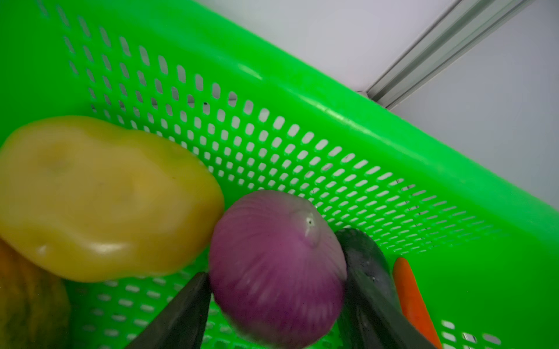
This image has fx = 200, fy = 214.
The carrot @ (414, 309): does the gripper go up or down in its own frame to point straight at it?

down

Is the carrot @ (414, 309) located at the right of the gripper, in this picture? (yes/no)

yes

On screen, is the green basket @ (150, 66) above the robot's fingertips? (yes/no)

yes

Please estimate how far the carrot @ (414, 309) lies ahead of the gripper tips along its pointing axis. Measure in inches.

0.8 inches

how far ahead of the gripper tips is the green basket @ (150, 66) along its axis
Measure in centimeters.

3.2 centimeters

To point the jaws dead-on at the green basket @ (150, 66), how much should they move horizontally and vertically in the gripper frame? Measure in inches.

2.1 inches to the left, 3.4 inches up

